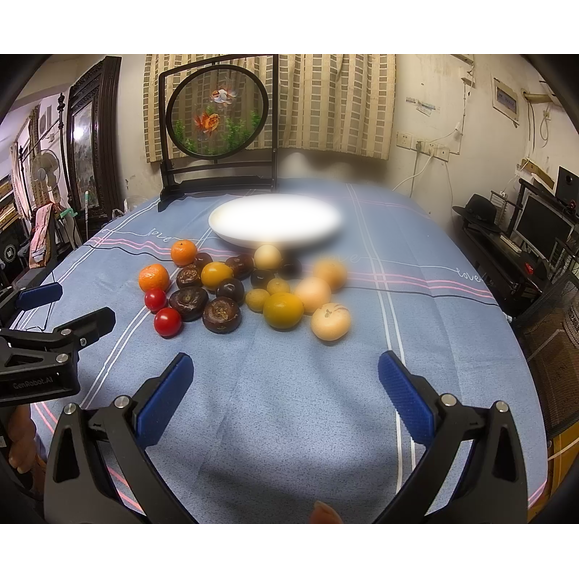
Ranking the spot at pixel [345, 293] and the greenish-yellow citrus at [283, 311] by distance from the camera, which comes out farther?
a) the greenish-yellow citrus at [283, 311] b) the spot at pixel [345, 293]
b)
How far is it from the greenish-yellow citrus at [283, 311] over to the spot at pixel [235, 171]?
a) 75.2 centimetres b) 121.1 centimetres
b)
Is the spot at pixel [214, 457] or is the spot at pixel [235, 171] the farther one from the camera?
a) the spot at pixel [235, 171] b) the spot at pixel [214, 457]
a)
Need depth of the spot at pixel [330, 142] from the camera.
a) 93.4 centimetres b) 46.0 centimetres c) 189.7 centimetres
a)
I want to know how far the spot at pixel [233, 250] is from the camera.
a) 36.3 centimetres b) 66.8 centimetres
a)
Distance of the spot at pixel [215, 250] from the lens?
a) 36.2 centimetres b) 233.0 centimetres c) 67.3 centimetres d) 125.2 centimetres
a)
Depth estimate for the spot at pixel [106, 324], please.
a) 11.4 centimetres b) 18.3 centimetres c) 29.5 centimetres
a)
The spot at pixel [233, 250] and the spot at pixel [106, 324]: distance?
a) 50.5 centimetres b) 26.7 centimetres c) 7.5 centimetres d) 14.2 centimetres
b)
